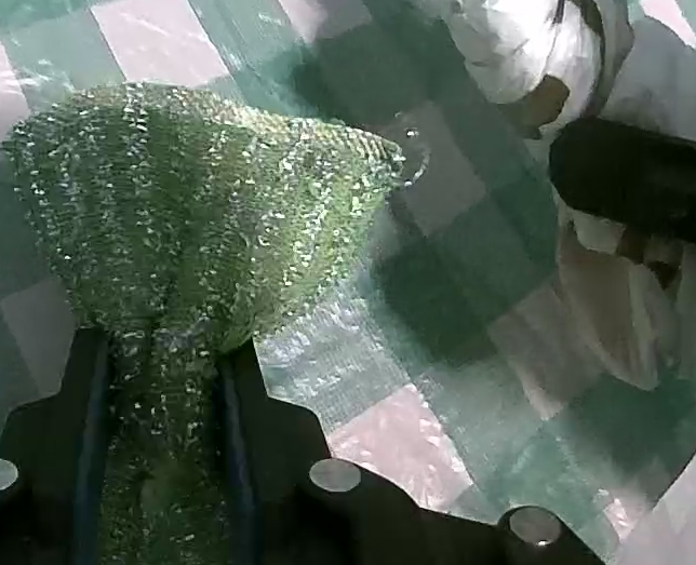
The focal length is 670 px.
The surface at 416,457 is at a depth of 18 cm.
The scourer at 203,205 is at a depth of 12 cm.
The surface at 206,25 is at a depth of 19 cm.
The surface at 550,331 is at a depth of 21 cm.
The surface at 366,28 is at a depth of 21 cm.
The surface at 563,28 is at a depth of 12 cm.
